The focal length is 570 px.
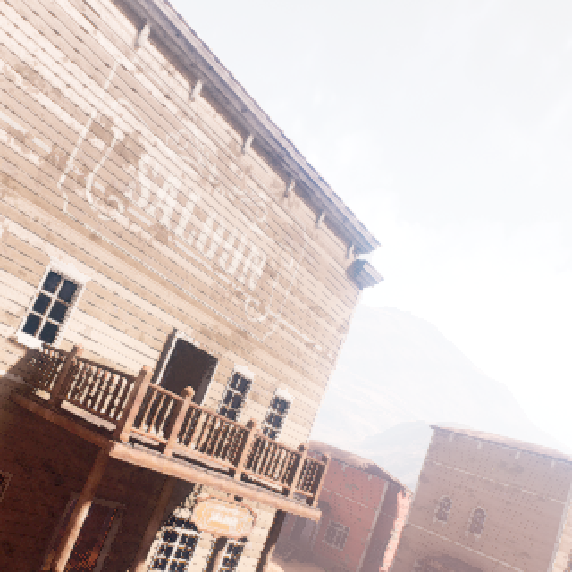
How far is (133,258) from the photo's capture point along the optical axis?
11.7 metres

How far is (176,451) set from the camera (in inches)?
429

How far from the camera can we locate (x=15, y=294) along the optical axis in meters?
9.57

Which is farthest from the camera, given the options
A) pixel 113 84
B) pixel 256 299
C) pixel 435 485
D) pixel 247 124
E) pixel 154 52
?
pixel 435 485

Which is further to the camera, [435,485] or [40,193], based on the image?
[435,485]

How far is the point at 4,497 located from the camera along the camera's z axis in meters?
9.77

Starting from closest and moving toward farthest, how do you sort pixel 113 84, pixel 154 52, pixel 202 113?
1. pixel 113 84
2. pixel 154 52
3. pixel 202 113

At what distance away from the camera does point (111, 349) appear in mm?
11426

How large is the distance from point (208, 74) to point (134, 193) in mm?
3200

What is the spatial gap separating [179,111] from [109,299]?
434cm

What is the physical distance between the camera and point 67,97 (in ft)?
33.0

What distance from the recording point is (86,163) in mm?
10519

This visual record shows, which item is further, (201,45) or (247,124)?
(247,124)

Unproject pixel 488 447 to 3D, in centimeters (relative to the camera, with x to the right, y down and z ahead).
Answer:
(1138, 947, 3596)

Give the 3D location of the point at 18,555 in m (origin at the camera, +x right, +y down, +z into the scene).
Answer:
(-5.16, 5.22, 10.11)

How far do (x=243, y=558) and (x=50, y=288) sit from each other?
44.3 ft

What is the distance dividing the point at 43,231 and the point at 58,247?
16.6 inches

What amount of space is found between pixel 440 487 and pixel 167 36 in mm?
32399

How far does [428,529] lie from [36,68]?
34.4 metres

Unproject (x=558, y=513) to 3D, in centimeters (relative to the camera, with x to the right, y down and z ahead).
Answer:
(1355, 1176, 3227)

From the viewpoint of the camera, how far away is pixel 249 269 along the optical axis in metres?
14.7

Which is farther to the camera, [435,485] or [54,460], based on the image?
[435,485]

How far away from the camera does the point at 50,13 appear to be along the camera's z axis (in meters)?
9.66
